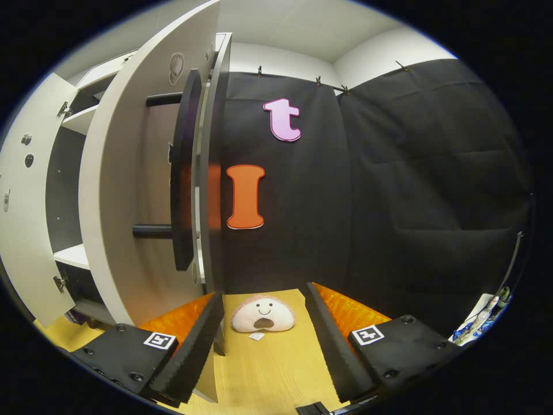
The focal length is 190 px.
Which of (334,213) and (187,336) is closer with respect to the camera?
(187,336)

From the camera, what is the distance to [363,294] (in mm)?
850

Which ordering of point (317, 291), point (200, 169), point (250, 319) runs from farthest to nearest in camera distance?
point (250, 319), point (200, 169), point (317, 291)

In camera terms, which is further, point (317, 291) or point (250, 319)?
point (250, 319)

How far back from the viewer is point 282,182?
82.7cm

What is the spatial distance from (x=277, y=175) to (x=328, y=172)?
0.277 meters

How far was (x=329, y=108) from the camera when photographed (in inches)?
36.25

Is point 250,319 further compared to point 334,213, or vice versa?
point 334,213

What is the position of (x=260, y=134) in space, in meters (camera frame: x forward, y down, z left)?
(0.800, -0.388, 0.068)

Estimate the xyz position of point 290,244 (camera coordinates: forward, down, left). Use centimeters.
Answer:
(83.8, 19.5, -6.5)

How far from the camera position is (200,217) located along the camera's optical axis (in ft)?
0.939

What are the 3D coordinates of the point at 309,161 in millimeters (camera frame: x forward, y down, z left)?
(870, -254, -166)

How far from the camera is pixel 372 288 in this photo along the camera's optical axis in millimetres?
815

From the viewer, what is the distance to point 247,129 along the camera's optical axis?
0.781m

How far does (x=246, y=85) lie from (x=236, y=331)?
130.4 centimetres

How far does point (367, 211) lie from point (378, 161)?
0.306 m

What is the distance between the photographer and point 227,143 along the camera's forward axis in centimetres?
75.1

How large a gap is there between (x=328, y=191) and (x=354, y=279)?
579 millimetres

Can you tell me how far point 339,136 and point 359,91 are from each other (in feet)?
1.381

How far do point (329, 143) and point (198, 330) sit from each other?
3.303 ft

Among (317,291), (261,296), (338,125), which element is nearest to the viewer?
(317,291)

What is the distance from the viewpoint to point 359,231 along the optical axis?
91.6 centimetres

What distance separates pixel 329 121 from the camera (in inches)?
36.00
